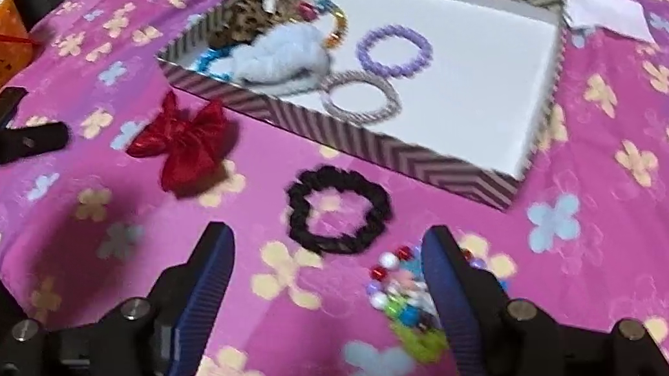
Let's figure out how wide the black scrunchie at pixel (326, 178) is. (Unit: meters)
0.063 meters.
